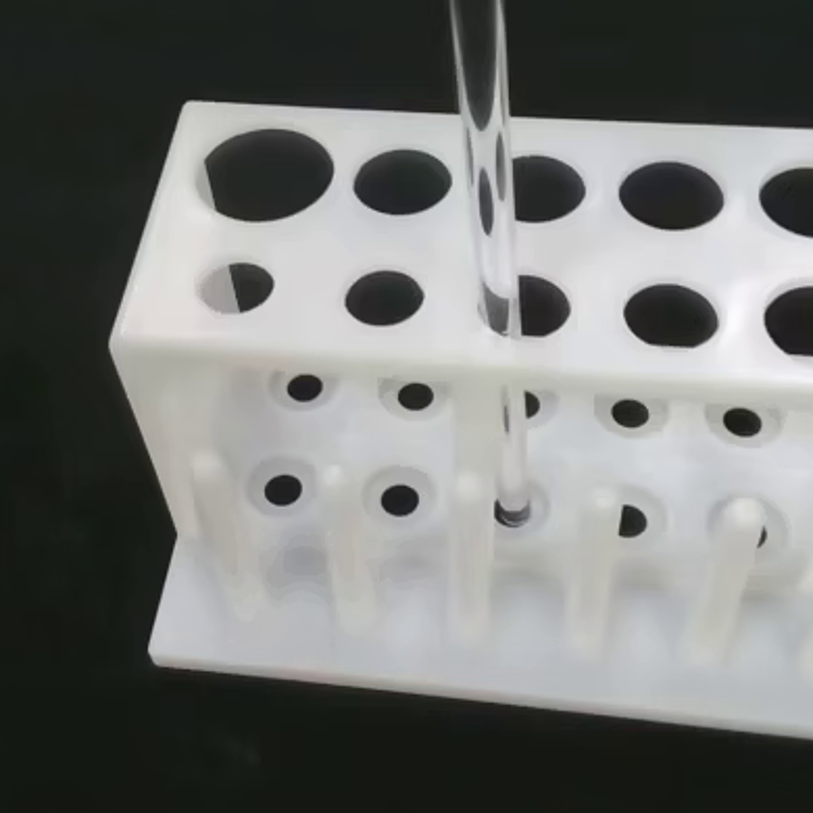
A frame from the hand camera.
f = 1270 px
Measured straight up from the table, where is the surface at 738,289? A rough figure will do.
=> About 87 millimetres.
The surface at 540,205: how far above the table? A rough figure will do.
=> About 82 millimetres.
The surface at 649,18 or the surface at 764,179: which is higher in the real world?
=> The surface at 764,179.
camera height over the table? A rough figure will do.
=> About 286 millimetres.
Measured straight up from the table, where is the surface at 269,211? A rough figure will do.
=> About 80 millimetres.
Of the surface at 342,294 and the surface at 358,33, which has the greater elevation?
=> The surface at 342,294.
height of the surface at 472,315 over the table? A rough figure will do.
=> About 88 millimetres.
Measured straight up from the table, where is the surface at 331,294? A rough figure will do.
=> About 88 millimetres.
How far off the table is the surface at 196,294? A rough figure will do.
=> About 88 millimetres.
